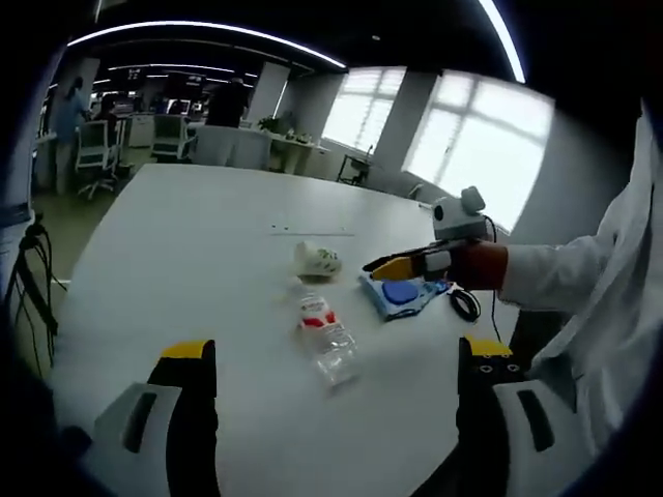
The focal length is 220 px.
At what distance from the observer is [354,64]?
347.0cm

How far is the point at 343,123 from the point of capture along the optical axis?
3.904 meters

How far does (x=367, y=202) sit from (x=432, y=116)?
2.385 metres

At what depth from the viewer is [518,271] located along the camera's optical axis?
22.5 centimetres

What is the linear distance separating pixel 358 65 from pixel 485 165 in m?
3.397

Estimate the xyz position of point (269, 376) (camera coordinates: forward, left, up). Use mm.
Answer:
(225, 83, -161)

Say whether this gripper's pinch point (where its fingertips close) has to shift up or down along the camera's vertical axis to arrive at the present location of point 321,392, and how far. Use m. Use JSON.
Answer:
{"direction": "down", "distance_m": 0.134}

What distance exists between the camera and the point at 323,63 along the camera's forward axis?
12.705ft

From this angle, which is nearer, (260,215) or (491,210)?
(260,215)

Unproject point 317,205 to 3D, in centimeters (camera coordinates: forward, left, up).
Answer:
(80.8, 7.5, 15.0)

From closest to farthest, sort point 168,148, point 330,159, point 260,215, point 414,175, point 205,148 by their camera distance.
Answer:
point 260,215 → point 205,148 → point 168,148 → point 414,175 → point 330,159

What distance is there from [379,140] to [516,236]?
2.477 meters

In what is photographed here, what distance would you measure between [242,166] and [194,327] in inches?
43.11

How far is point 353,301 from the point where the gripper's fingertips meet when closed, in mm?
291

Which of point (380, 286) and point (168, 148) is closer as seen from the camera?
point (380, 286)

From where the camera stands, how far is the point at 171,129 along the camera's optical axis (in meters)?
1.674

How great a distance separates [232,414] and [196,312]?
6.18 inches

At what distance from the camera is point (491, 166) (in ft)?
6.348

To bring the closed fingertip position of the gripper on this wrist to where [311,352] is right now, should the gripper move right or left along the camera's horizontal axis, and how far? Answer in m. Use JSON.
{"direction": "left", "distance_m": 0.033}

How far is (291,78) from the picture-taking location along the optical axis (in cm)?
482.2

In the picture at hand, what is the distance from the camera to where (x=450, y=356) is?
13.62 inches

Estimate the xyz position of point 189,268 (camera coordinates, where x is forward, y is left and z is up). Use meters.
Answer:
(0.317, 0.261, -0.041)

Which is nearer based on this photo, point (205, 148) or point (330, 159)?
point (205, 148)

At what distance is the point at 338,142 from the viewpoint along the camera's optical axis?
403.1 cm

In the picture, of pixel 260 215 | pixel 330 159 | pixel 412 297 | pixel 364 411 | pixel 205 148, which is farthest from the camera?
pixel 330 159

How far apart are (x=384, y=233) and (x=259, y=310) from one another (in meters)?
0.590

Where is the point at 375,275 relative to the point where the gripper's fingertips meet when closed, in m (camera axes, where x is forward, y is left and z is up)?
(0.127, -0.047, 0.015)
